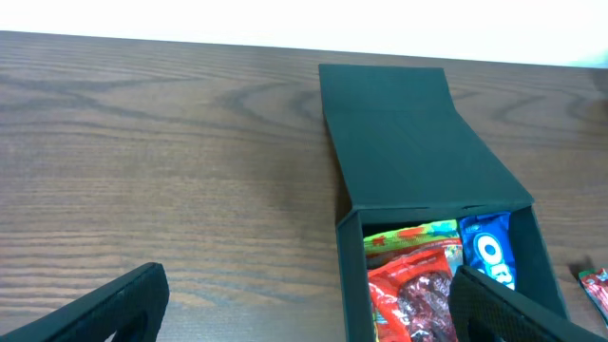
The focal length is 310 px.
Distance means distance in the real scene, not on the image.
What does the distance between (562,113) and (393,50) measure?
288 millimetres

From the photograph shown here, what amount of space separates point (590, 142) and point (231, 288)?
565mm

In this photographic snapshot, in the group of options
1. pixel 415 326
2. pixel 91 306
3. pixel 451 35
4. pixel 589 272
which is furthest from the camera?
pixel 451 35

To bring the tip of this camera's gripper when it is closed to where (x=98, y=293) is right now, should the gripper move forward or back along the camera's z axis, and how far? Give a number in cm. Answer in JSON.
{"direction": "back", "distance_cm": 2.4}

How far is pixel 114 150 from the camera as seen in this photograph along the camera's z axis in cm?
37.0

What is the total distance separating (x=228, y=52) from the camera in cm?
44.6

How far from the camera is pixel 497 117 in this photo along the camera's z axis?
467mm

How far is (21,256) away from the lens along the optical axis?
31.7 centimetres

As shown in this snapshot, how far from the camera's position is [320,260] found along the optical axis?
1.163ft

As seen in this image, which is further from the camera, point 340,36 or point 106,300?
point 340,36

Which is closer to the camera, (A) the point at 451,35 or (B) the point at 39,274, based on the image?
(B) the point at 39,274

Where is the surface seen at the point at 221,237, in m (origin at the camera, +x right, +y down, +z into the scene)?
(-0.096, 0.075, 0.350)

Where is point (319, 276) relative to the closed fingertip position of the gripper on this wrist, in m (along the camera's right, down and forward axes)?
(0.016, 0.085, 0.253)

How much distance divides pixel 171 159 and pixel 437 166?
1.041ft

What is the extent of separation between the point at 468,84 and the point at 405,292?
353mm

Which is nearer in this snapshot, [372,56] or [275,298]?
[275,298]

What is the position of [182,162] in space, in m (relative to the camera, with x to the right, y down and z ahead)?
(-0.151, -0.010, 0.376)

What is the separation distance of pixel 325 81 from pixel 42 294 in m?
0.41

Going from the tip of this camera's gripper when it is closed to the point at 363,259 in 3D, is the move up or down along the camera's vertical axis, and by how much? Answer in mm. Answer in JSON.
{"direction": "down", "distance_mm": 48}

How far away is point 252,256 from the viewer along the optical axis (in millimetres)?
346

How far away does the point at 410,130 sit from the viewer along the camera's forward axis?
403mm

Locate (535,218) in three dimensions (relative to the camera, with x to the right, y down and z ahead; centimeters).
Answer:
(24.1, 5.0, 32.2)

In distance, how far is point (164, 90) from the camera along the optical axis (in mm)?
409

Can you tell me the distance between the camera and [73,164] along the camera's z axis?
1.173ft

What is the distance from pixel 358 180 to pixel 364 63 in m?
0.23

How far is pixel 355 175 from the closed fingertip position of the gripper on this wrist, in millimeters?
246

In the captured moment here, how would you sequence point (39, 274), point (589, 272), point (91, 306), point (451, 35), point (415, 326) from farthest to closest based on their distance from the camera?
point (451, 35) → point (589, 272) → point (39, 274) → point (415, 326) → point (91, 306)
